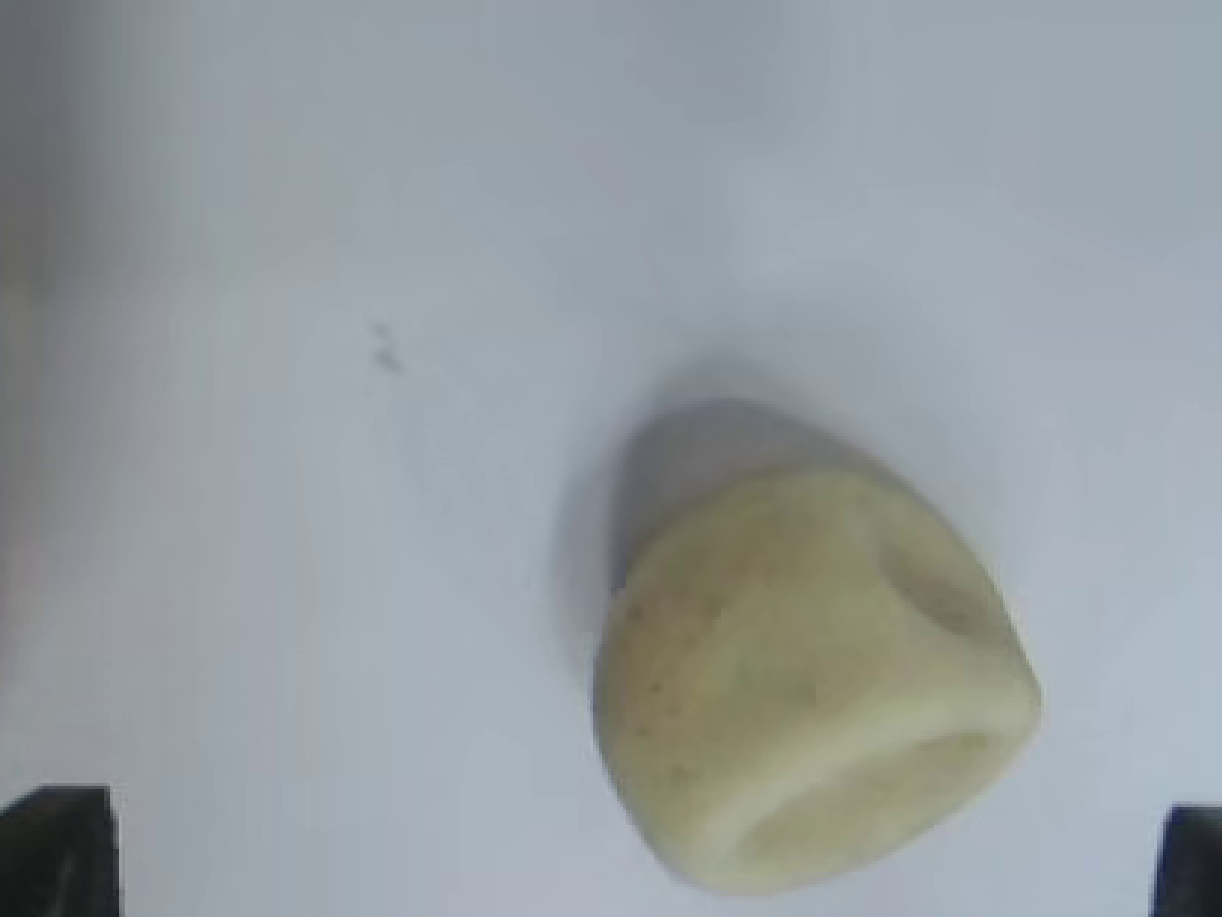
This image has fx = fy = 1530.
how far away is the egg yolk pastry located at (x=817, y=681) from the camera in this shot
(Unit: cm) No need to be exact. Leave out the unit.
20

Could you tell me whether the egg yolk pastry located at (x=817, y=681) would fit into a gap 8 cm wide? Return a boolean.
True

